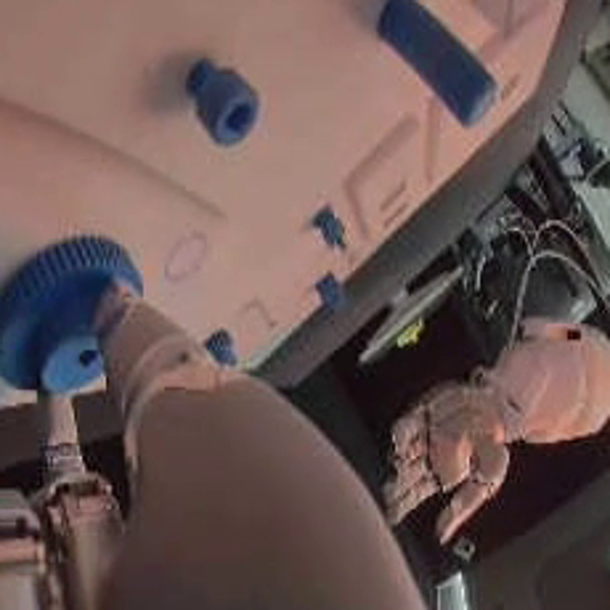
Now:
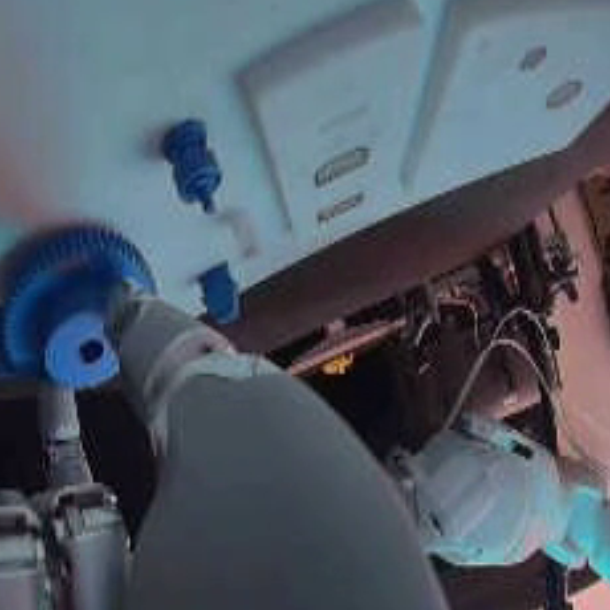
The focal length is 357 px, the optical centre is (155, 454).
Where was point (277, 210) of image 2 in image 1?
[359, 231]
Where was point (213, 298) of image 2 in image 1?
[327, 297]
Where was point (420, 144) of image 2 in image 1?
[432, 162]
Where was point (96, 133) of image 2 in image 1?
[291, 226]
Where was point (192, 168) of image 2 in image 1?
[332, 232]
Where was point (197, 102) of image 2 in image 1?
[329, 199]
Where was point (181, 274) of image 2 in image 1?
[308, 288]
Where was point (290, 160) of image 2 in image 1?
[368, 207]
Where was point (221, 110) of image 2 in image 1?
[338, 198]
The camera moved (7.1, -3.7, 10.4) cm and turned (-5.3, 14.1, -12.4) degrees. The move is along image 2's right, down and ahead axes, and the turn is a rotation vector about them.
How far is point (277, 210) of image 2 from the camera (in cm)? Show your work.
In image 1: (359, 231)
Lens distortion: too large to triangulate
Depth ≈ 15.3 cm
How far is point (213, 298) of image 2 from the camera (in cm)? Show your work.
In image 1: (327, 297)
Lens distortion: too large to triangulate
Depth ≈ 19.8 cm
